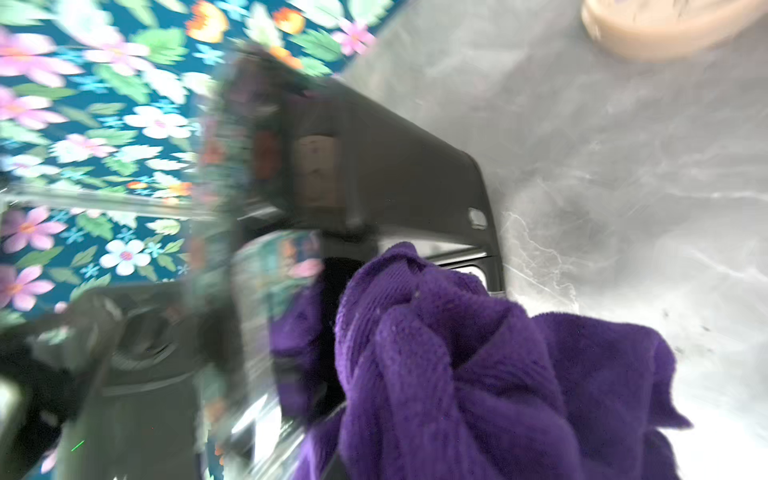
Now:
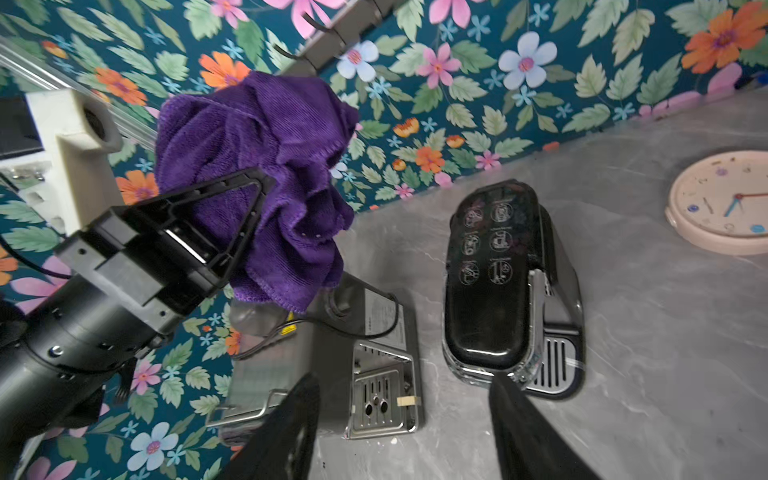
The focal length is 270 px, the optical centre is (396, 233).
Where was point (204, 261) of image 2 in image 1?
moved
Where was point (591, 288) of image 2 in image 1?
[498, 181]
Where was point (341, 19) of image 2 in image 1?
out of view
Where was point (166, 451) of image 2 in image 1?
out of view
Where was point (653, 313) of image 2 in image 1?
[580, 192]
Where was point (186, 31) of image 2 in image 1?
out of view
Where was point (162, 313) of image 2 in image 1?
moved
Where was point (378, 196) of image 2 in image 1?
hidden
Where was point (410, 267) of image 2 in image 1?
hidden
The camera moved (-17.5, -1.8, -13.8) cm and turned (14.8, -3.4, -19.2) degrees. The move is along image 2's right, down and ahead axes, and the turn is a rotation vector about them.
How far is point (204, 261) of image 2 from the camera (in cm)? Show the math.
Match in image 1: it moved, so can't triangulate
Depth ≈ 16.1 cm
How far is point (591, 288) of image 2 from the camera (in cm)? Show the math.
Match in image 1: (498, 181)
Lens distortion: small
With the camera's turn undone = (498, 181) rotated by (-14.8, 3.4, 19.2) degrees = (517, 290)
Shift in x = 517 - 591 = -74 px
Pixels from centre = 517 - 396 = 121 px
Depth = (focal length × move right - pixels from centre × move ahead) / shift = (270 × (-17.5) - 121 × (-13.8)) / (-74) = (-4725 - (-1669.8)) / (-74) = -3055.2 / (-74) = 41.3 cm
